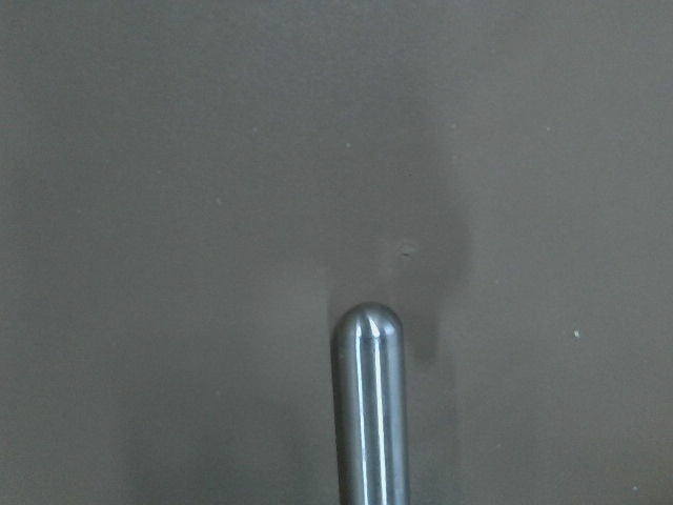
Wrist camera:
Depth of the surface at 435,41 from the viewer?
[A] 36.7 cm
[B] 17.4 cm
B
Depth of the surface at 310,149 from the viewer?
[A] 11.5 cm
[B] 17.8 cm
B
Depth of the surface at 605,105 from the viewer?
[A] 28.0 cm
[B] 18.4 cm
B
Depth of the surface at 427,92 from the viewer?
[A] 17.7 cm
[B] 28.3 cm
A
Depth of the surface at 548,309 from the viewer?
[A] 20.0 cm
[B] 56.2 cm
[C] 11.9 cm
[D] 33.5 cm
A
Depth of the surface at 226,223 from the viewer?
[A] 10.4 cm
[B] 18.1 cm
B
